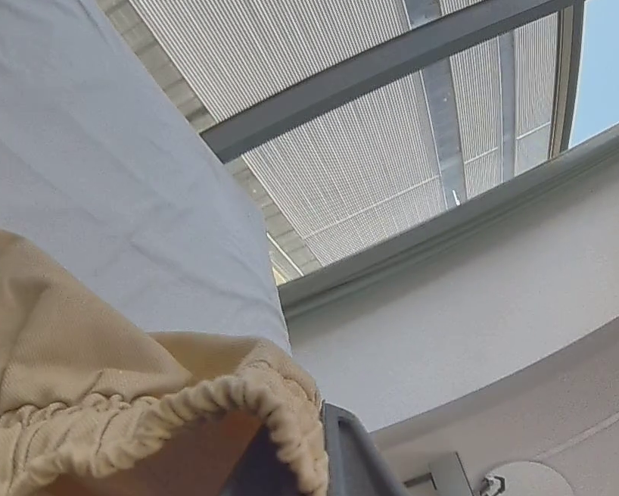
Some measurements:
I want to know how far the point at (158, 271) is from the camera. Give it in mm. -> 726 millimetres
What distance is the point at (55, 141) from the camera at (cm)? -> 55.3 centimetres
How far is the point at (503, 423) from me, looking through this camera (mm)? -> 2092 millimetres
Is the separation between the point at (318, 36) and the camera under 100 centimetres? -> No
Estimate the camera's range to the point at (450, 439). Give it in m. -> 2.168 metres
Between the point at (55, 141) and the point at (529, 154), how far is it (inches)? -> 86.9 inches
